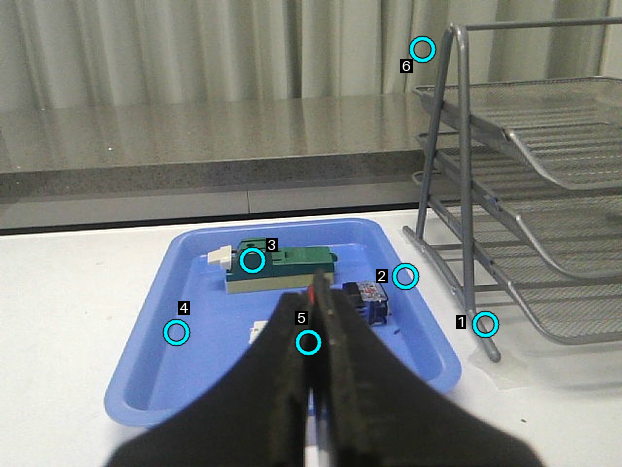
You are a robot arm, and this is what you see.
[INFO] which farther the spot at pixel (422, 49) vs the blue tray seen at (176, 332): The spot at pixel (422, 49)
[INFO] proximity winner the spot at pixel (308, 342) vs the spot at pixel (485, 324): The spot at pixel (308, 342)
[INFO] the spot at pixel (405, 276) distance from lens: 48.8cm
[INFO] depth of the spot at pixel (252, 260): 51.3cm
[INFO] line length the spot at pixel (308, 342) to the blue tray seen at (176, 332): 39.3cm
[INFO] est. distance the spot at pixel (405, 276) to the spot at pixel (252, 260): 16.3cm
